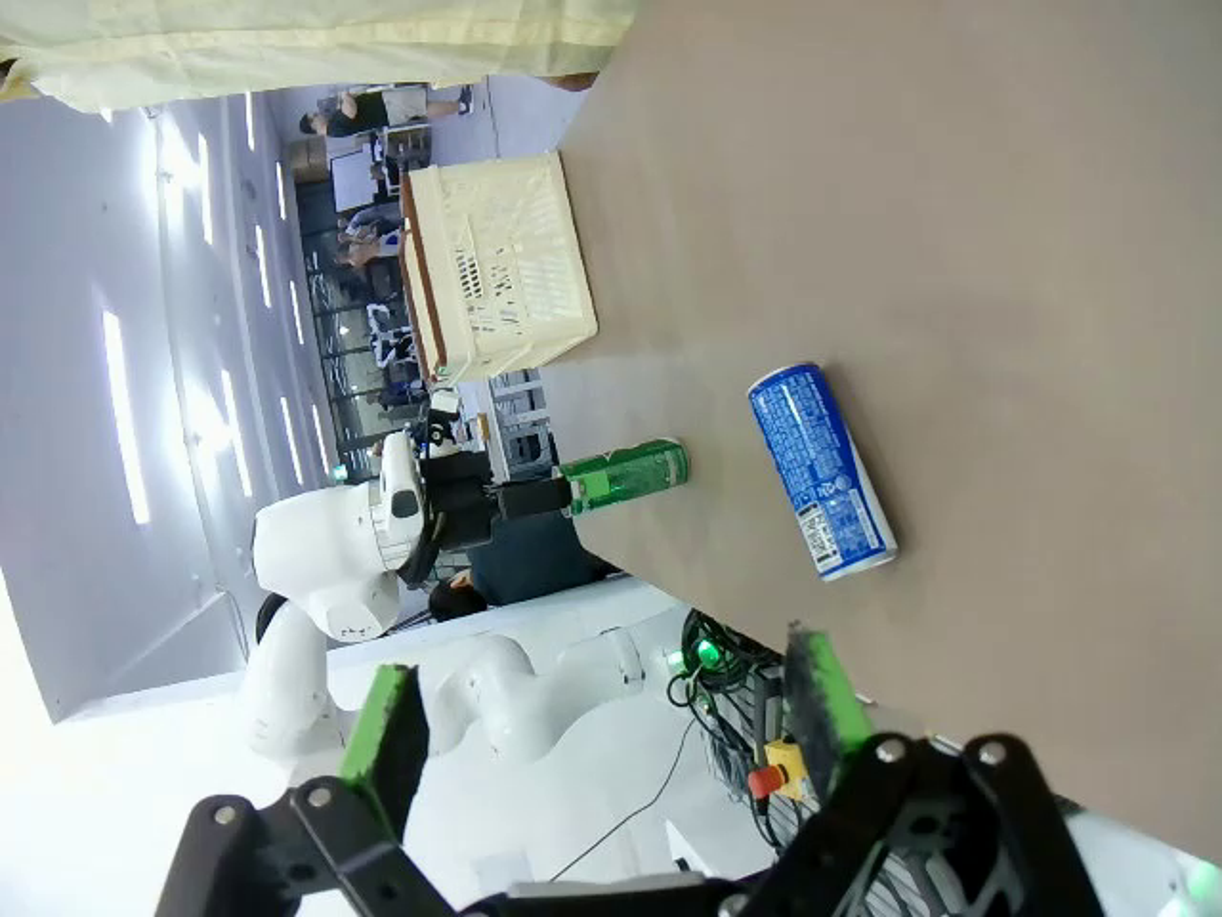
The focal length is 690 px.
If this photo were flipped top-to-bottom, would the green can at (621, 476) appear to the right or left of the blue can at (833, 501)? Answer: left
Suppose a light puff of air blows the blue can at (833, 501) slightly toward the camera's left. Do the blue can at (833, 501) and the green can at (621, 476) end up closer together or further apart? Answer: closer together
